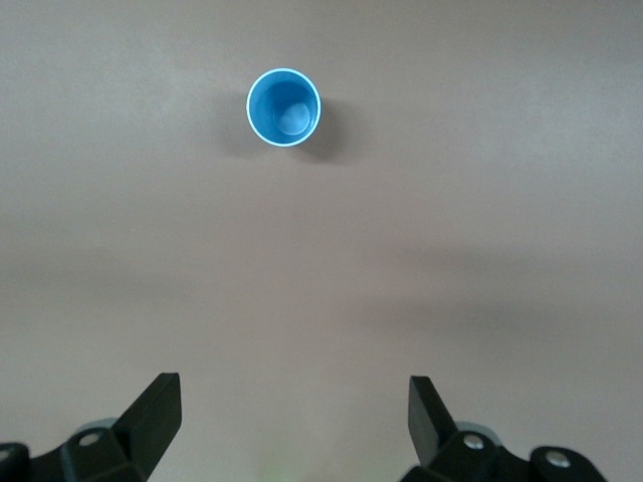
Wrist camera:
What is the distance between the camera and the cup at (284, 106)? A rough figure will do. Close to 20 inches.
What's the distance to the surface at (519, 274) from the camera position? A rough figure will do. 22 inches from the camera.
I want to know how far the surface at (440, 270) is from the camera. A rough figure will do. Approximately 22 inches.
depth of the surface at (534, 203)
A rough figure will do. Looks like 21 inches.
